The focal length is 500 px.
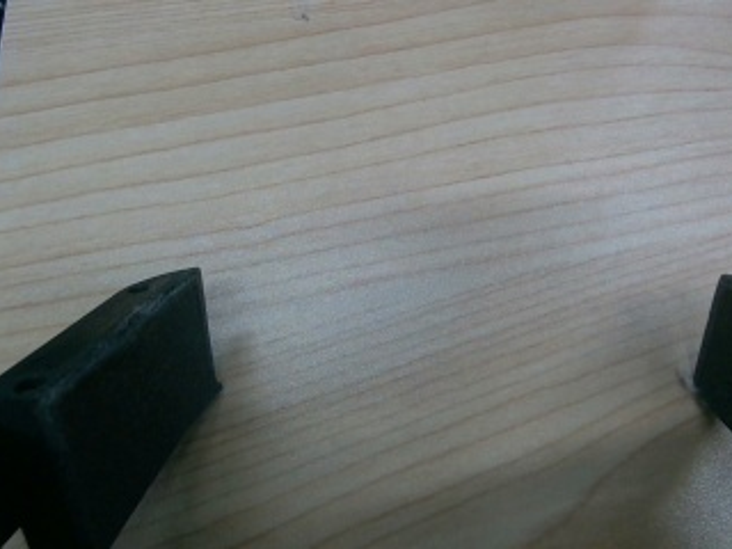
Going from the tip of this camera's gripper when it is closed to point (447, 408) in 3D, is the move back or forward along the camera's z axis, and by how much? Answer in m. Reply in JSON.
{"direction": "back", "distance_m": 0.018}

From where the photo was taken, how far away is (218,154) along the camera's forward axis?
0.397 feet

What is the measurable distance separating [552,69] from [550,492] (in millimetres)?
104

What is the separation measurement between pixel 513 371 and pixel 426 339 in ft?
0.06

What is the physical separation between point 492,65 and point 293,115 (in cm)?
5.4

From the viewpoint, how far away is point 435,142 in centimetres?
11.9

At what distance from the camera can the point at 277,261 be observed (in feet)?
0.35

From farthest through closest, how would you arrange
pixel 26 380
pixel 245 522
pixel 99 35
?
pixel 99 35 > pixel 245 522 > pixel 26 380

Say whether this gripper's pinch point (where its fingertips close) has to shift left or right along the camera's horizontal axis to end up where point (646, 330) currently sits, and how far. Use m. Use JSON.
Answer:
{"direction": "right", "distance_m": 0.038}

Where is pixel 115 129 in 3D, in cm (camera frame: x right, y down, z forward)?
(-6.1, -3.6, 12.6)

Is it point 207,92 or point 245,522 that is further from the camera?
point 207,92

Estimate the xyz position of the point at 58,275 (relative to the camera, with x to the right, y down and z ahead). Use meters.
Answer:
(-0.065, 0.000, 0.109)

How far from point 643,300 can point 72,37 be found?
16.0 cm

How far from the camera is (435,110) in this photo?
0.12 meters

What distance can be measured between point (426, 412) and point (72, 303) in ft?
0.25

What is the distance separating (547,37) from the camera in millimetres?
132

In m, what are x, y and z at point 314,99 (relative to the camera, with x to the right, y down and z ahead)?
(-0.013, -0.044, 0.127)

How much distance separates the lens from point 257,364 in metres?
0.10

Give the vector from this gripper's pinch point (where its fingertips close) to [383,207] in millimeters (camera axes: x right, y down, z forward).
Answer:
(-16, -22, 1)

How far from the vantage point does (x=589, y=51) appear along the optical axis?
0.13 meters

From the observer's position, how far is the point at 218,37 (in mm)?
138

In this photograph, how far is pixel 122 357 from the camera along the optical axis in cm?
6.4

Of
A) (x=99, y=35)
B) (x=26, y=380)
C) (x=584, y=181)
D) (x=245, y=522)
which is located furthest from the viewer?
(x=99, y=35)

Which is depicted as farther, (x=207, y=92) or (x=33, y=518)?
(x=207, y=92)

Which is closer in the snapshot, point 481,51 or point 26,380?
point 26,380

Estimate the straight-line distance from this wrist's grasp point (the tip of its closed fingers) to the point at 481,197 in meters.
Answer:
0.03

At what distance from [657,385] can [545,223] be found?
4.1 centimetres
